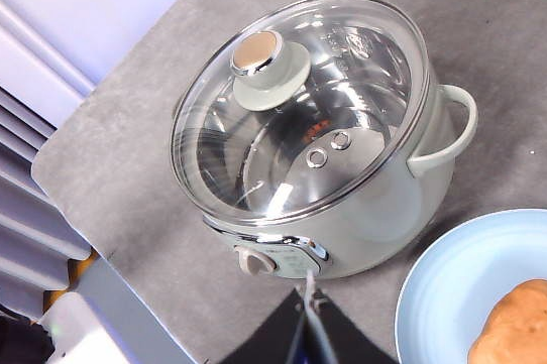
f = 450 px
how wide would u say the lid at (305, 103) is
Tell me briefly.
For the lid at (305, 103), the width is 23.2 cm.
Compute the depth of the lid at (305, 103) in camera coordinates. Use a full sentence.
From the look of it, the lid at (305, 103) is 48.7 cm from the camera.
